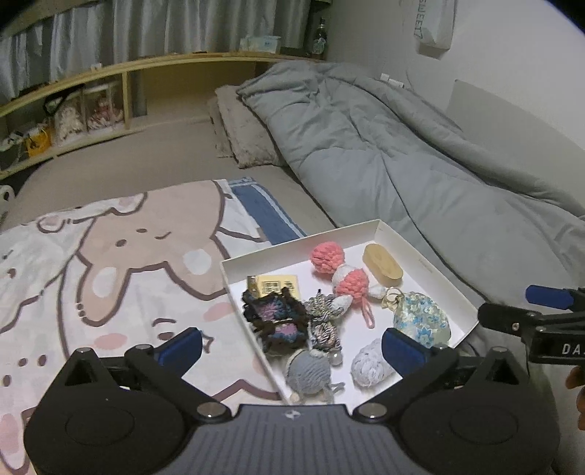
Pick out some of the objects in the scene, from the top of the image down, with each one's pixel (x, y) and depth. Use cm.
1. dark glass bottle: [320, 38], 100.8 cm
2. clear plastic jar: [104, 107], 76.2 cm
3. beige pillow: [252, 144], 74.2 cm
4. gray comforter: [366, 148], 62.3 cm
5. white cardboard box: [291, 257], 44.5 cm
6. wooden brush: [378, 260], 44.8 cm
7. pink white yarn toy: [351, 285], 37.1 cm
8. yellow small box: [260, 286], 38.0 cm
9. blue floral pouch: [416, 315], 35.8 cm
10. dark crochet pouch: [280, 321], 30.1 cm
11. white yarn ball: [369, 368], 29.0 cm
12. gray yarn ball: [309, 372], 27.3 cm

